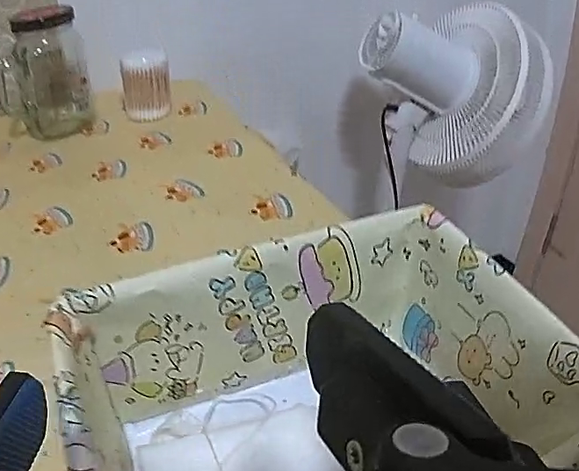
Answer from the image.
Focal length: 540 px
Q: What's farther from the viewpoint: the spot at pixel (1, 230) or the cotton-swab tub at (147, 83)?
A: cotton-swab tub at (147, 83)
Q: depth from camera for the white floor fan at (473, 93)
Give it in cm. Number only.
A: 72.5
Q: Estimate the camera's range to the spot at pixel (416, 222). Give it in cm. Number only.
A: 27.9
